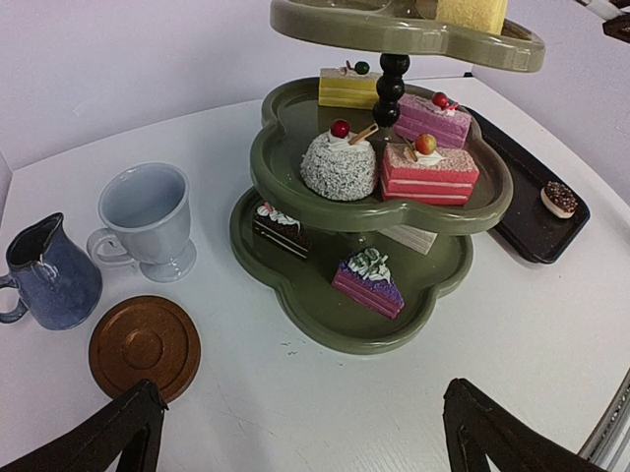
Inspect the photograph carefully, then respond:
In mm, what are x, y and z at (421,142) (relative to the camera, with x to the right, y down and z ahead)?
(75, -57, 201)

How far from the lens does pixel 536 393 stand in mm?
263

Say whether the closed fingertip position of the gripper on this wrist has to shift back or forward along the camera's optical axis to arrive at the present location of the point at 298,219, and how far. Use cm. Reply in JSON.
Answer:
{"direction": "forward", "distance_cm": 12.6}

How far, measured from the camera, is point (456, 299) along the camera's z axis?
33.6 centimetres

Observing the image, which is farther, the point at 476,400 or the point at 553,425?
the point at 553,425

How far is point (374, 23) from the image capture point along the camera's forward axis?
0.136 meters

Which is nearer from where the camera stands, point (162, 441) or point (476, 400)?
point (476, 400)

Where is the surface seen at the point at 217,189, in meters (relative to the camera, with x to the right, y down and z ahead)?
(-0.114, -0.052, 0.418)

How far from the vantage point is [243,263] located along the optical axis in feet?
1.120

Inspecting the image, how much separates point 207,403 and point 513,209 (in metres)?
0.479

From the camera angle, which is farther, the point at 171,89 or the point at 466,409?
the point at 171,89

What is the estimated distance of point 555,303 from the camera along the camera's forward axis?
0.338 metres

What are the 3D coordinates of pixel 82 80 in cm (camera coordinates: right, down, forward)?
(-35.5, -23.8, 41.2)

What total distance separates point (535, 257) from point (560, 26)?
642 mm

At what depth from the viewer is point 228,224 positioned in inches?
14.98

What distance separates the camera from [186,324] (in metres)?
0.286

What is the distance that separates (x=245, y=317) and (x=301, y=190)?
0.147 meters

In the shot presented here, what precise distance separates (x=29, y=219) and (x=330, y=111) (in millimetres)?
427

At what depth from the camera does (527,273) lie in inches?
14.41

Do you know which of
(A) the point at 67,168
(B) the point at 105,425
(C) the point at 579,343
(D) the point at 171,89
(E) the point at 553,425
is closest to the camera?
(B) the point at 105,425

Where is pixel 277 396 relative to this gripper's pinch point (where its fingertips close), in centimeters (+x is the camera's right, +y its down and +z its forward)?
(-2.4, 8.9, 16.7)

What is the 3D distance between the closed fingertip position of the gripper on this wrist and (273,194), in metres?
0.150

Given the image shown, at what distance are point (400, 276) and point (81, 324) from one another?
0.339 m

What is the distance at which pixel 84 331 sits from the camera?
0.275 m

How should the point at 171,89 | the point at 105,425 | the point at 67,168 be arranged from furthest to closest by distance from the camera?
the point at 171,89, the point at 67,168, the point at 105,425

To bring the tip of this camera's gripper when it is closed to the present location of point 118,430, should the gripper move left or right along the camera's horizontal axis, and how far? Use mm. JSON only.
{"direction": "left", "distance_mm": 47}

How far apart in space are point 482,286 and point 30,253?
0.479 metres
